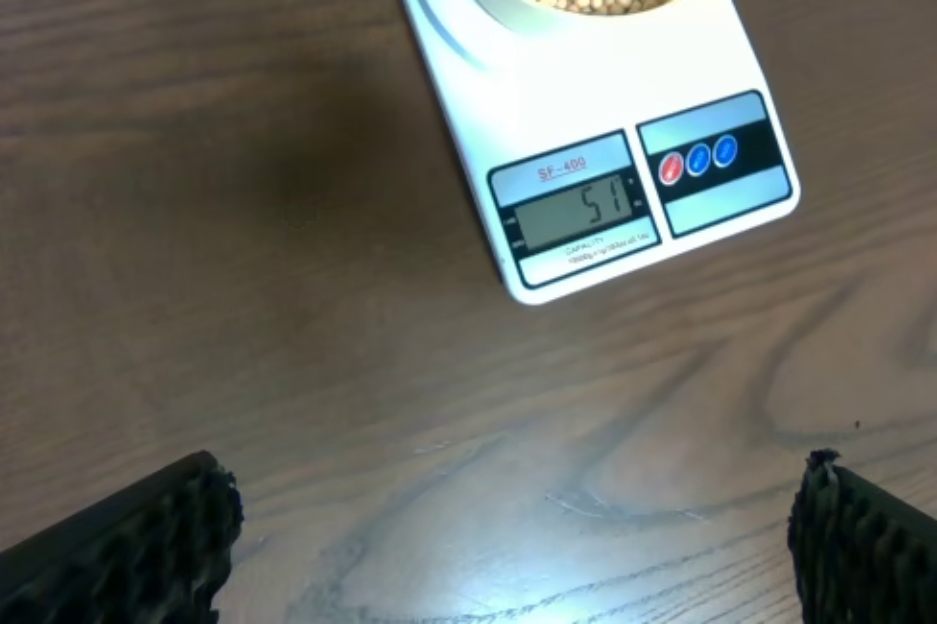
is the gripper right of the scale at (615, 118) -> no
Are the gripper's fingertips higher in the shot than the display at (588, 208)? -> no
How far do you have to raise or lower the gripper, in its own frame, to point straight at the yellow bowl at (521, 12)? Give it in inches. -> 2.3 in up
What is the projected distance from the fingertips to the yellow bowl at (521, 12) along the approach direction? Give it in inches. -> 7.2 in
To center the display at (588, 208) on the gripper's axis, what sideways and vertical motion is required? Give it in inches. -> 1.1 in to the right / 0.9 in down
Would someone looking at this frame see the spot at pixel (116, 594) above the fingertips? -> no
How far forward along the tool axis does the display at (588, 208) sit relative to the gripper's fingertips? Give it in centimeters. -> 19.4 cm
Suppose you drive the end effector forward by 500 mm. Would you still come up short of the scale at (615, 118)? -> no
